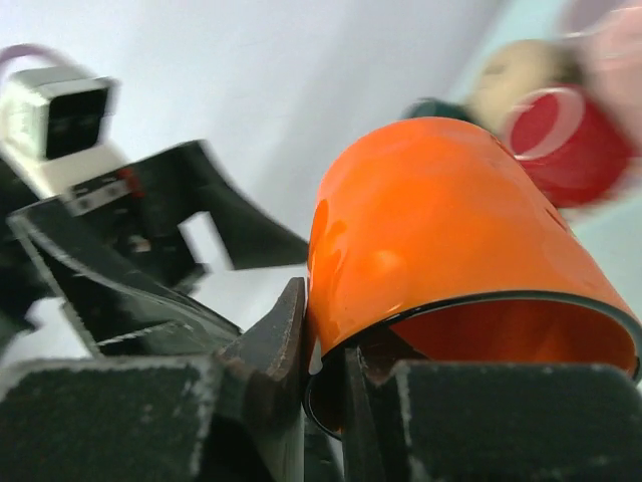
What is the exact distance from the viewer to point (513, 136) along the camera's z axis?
1.172 feet

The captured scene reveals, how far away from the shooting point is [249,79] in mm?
581

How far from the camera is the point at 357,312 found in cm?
8.0

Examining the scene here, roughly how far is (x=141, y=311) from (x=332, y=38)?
0.527 meters

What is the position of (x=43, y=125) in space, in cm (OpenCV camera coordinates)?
(-14.9, -6.2, 20.4)

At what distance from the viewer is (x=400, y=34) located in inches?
24.00

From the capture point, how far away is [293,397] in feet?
0.257

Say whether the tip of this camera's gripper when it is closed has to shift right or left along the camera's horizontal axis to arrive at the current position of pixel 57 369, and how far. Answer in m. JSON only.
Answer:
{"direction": "left", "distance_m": 0.022}

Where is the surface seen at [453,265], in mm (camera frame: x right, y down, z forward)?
(25, 4, 77)

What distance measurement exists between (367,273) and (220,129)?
573 mm

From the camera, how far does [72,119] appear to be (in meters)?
0.216

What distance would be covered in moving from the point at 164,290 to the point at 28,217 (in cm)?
6.9

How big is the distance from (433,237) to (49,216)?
18.5 cm

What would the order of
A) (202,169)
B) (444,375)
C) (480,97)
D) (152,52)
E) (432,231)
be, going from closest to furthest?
(444,375), (432,231), (202,169), (480,97), (152,52)

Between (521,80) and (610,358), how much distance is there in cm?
35.8

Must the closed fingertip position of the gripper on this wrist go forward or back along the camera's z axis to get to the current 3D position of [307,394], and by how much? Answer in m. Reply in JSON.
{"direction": "back", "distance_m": 0.053}

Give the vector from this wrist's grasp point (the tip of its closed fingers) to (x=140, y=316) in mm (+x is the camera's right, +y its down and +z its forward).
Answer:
(-95, 21, 53)

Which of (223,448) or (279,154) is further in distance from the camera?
(279,154)

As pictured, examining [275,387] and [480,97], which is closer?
[275,387]

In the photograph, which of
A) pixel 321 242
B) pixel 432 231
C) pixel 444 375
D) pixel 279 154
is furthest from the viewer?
pixel 279 154

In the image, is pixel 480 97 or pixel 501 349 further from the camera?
pixel 480 97

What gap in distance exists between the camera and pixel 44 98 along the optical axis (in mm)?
197

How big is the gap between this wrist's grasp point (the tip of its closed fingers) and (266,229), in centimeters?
13.6

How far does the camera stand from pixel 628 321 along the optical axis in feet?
0.271

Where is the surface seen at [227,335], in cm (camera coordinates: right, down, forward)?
(-4.8, 4.5, 19.1)

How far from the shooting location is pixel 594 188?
1.093 feet

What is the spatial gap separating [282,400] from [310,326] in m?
0.034
